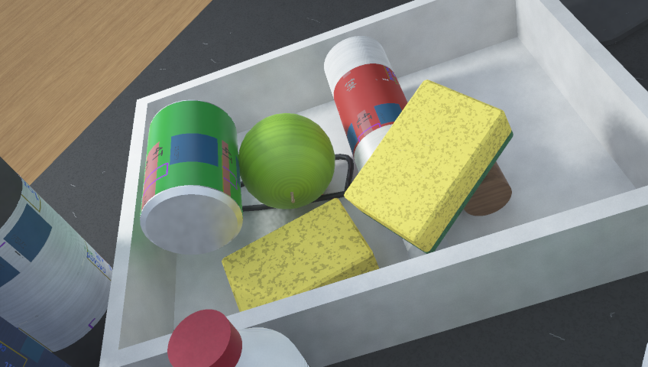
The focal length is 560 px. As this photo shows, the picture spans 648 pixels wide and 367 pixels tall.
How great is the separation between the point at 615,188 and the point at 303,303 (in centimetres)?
25.3

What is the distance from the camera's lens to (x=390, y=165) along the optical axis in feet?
1.301

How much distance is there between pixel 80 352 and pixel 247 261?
0.149 m

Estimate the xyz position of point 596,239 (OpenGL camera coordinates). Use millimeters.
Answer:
(166, -34, -344)

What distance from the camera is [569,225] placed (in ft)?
1.092

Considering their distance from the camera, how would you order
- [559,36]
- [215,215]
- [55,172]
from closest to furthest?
[215,215]
[559,36]
[55,172]

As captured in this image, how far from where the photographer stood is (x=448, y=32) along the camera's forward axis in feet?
1.841

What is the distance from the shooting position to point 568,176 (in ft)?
1.460

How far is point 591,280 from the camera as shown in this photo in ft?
1.234

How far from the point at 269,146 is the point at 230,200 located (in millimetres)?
63

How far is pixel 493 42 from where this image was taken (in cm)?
57.8

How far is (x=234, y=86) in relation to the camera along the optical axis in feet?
1.861

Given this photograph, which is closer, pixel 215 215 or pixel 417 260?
pixel 417 260

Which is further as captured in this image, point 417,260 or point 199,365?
point 417,260

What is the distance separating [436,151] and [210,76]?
275 millimetres

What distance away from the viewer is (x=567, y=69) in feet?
1.562

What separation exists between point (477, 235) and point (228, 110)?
0.289 meters

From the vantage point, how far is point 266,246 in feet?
1.456

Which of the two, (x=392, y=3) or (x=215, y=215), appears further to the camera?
(x=392, y=3)

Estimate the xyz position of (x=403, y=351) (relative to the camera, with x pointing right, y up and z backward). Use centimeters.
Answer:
(5.5, -11.6, -39.2)

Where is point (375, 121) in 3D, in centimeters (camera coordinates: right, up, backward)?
(4.2, 5.0, -45.4)

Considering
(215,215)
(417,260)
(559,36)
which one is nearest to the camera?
(417,260)

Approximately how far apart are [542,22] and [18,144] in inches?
84.94
